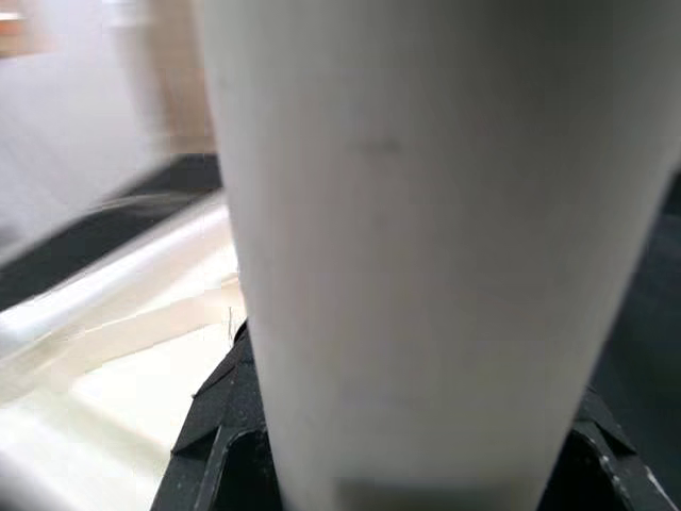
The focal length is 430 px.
Calculate the distance from the surface at (271, 473) to the surface at (563, 218). About 0.051 m, straight-line.
How far does the camera sit from the surface at (469, 345)? The depth is 0.049 m.
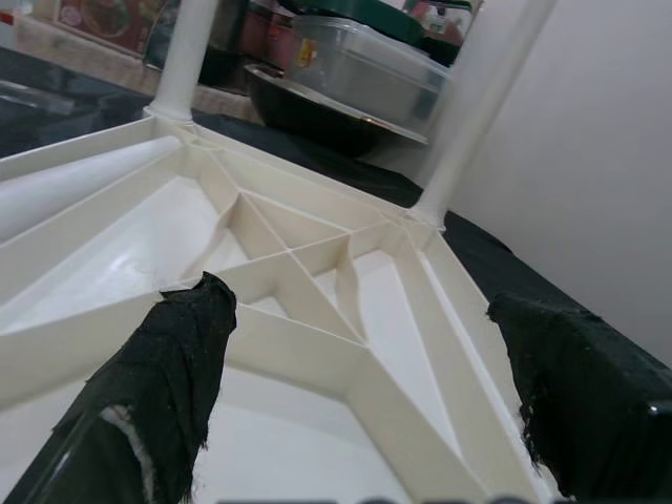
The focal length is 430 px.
Calculate the distance from the surface at (77, 324) to the surface at (433, 379). About 0.181 m, straight-line.
How far does the camera sit from the surface at (509, 278)? The depth is 0.503 m.
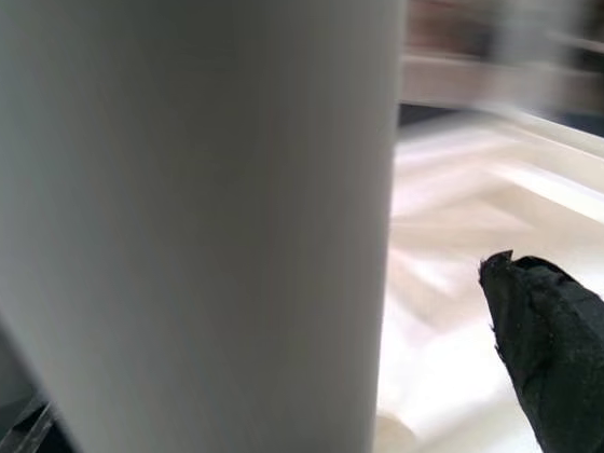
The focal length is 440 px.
Calculate the distance from the surface at (74, 314) to the surface at (131, 97). About 0.037 m, straight-line.
How far does the camera sit from the surface at (128, 228)? The depth is 0.047 m.
